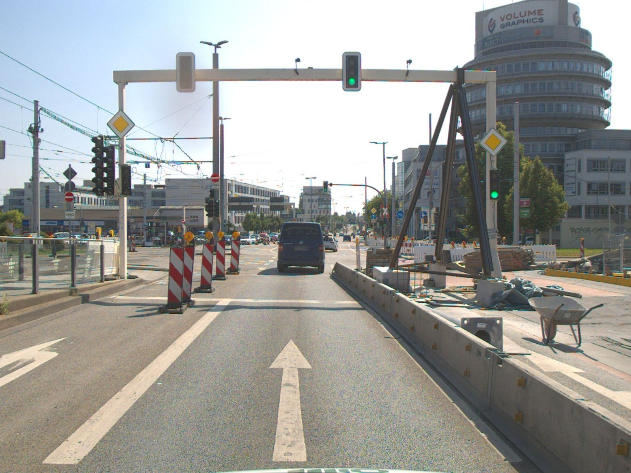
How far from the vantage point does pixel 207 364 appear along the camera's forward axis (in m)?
7.42

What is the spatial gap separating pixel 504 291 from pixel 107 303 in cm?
889

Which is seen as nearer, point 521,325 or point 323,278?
point 521,325

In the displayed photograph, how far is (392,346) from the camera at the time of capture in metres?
8.75

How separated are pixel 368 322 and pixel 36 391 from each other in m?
6.22

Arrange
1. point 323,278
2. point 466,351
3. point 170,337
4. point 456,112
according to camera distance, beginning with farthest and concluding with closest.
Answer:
point 323,278 > point 456,112 > point 170,337 > point 466,351

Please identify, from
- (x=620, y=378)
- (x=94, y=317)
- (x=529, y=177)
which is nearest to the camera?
(x=620, y=378)

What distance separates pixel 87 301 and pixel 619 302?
1195 centimetres

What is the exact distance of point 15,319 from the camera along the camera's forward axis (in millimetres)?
9936

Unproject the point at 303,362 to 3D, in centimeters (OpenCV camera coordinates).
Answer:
(-14, 143, 758)

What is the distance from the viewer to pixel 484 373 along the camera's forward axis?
597 centimetres

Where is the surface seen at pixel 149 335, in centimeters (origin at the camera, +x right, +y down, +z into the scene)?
(-246, 140, 943)

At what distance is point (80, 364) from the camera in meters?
7.19

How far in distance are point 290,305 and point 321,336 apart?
157 inches

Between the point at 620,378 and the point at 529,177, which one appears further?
the point at 529,177

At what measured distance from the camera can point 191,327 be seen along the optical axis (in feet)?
33.5

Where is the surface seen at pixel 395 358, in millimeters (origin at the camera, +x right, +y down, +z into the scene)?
(993, 1444, 7946)

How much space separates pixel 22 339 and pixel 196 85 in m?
10.5

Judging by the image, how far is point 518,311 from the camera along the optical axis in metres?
13.9

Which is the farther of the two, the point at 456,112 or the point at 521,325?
the point at 456,112

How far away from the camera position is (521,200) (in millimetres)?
54356

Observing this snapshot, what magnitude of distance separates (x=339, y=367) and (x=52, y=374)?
3146 mm

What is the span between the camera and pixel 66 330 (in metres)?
9.80
